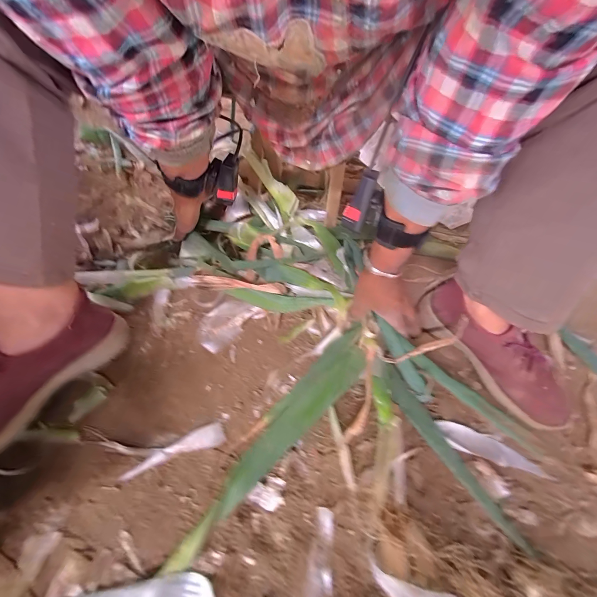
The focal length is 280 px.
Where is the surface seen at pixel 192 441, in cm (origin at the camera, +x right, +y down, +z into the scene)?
(-13.3, 18.0, 35.2)

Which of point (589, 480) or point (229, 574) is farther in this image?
point (589, 480)

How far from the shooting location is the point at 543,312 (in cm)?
30.3

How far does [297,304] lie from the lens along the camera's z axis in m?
0.411

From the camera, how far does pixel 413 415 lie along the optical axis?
368 mm

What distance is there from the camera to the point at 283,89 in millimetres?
312

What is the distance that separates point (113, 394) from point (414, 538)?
1.305ft

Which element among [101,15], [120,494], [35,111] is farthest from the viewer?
[120,494]

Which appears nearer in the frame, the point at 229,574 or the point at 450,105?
the point at 450,105

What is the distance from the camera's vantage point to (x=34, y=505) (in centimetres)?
31.4

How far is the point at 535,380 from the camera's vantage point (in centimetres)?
36.1

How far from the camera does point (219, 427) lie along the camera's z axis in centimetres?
36.2

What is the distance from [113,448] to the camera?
34.9 centimetres

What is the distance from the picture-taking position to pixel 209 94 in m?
0.277

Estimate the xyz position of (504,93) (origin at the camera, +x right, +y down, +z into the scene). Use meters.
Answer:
(0.133, -0.132, 0.181)

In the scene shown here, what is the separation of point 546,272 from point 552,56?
19.7 cm

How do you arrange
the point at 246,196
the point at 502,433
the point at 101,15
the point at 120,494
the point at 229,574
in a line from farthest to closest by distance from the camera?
the point at 246,196, the point at 502,433, the point at 120,494, the point at 229,574, the point at 101,15

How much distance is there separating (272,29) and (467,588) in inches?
19.17

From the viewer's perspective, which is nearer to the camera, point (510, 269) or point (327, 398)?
point (510, 269)

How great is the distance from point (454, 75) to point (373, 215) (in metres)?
0.149

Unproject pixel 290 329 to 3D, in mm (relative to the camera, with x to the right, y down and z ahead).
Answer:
(-12, 47, 435)

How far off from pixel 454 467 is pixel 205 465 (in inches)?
11.58

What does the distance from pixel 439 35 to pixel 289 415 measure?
0.373 metres
